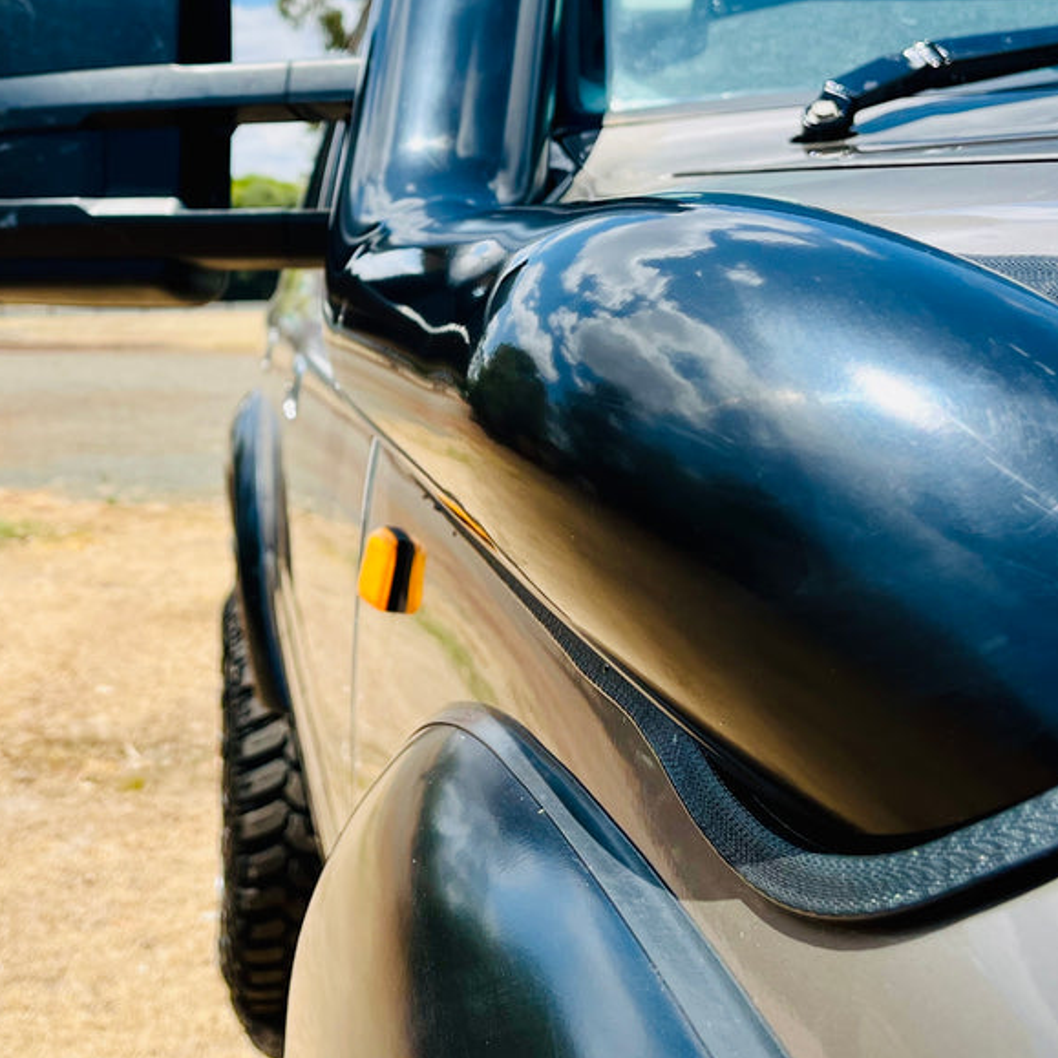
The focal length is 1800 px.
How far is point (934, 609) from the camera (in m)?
0.74
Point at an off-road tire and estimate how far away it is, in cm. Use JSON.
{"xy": [260, 841], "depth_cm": 225.3}
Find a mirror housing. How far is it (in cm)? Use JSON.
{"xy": [119, 126], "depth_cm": 148.5}
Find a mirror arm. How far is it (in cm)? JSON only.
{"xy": [163, 94], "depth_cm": 147.1}
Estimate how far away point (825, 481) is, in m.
0.77
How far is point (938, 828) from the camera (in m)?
0.75
